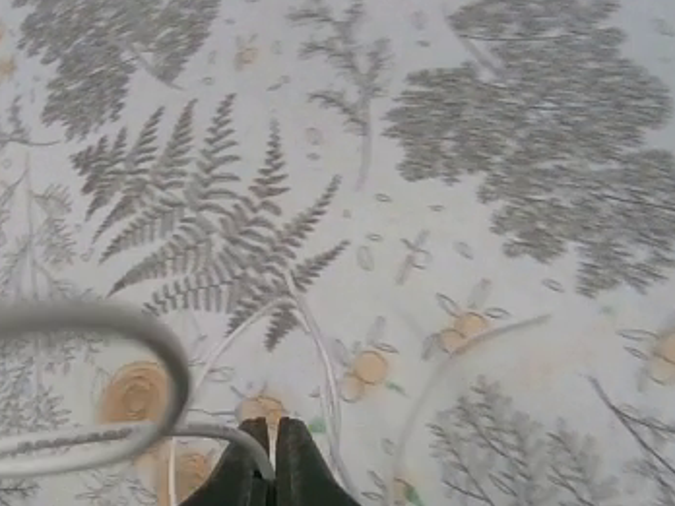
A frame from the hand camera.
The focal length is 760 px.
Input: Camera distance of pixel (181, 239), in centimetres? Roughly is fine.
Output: about 32 centimetres
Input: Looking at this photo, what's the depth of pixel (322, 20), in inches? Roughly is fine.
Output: about 13 inches
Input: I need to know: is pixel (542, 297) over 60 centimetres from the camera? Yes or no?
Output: no
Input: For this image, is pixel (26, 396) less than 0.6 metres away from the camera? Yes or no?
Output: yes
